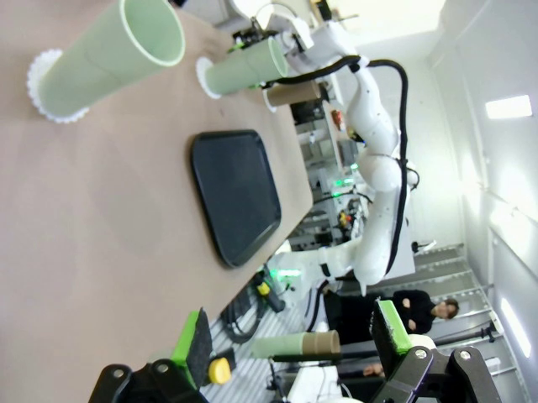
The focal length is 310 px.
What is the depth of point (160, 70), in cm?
24.3
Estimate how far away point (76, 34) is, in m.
0.305
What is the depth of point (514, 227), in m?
2.743
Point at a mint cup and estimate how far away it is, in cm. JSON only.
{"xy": [79, 80], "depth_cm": 23.4}
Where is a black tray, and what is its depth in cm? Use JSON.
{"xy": [229, 159], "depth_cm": 63.7}
